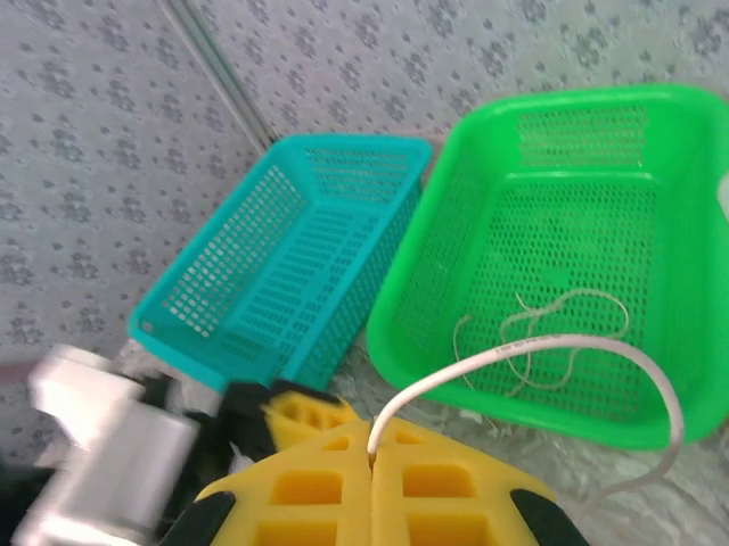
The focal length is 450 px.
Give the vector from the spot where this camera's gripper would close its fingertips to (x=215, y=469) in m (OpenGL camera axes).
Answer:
(-0.068, -0.052, -0.103)

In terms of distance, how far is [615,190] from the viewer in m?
0.500

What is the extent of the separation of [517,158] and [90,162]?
1.986 feet

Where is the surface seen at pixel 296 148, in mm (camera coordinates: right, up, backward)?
(-100, 180, -639)

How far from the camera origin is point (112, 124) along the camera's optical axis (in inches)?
26.35

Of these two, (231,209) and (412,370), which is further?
(231,209)

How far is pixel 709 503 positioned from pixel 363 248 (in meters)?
0.338

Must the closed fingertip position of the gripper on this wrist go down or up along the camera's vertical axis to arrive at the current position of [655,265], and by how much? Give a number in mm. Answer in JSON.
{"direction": "up", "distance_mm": 43}

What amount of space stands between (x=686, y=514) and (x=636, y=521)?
3.3cm

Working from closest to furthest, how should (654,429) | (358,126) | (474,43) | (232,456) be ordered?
(232,456) → (654,429) → (474,43) → (358,126)

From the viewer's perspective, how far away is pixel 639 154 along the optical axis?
487mm

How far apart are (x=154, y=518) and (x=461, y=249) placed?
435 millimetres

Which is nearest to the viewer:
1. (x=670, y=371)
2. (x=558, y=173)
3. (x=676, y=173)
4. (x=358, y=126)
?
(x=670, y=371)

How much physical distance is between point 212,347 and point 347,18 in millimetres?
495

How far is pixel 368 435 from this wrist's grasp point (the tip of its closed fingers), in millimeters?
12

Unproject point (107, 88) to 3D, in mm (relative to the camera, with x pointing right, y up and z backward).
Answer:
(-386, 277, -658)

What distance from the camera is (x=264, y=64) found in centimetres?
76.8

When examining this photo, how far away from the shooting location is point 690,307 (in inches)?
13.28

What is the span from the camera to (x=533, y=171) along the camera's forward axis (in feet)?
1.817

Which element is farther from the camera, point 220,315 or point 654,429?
point 220,315

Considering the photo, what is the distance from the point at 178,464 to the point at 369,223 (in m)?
0.506

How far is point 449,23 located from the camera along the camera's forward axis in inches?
22.56

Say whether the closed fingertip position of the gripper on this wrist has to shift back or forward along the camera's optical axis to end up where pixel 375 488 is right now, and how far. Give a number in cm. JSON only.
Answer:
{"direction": "back", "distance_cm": 3.0}

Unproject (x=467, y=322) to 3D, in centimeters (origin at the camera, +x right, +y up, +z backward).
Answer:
(10.7, -5.2, -46.9)

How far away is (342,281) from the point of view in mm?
427

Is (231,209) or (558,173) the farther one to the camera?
(231,209)

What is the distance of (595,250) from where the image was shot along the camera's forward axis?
46.4 centimetres
